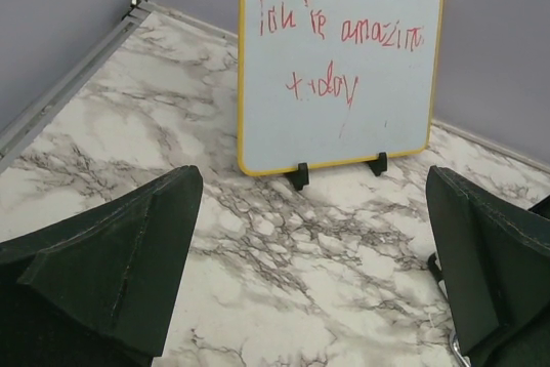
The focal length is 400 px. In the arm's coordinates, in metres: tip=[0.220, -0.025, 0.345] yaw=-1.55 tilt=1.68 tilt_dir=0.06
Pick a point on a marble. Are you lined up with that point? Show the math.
Marble: pixel (312, 277)
Spot straight below the gripper: below the picture
Gap right in the picture ≈ 0.126 m
Gap up in the picture ≈ 0.134 m
Picture right, in the arm's axes = (cos(yaw), sin(yaw)) = (cos(-1.55), sin(-1.55)) = (0.021, -1.000)
Picture up, in the arm's axes = (-sin(yaw), cos(yaw)) = (1.000, 0.021)
Move = gap right * picture right + gap up * picture up = 0.126 * (0.021, -1.000) + 0.134 * (1.000, 0.021) = (0.137, -0.123) m
Target = tip + move = (0.220, -0.025) + (0.137, -0.123) = (0.357, -0.148) m
Distance to move = sqrt(0.137^2 + (-0.123)^2) = 0.184 m
Lined up (within 0.02 m)? 0.184 >= 0.02, so no
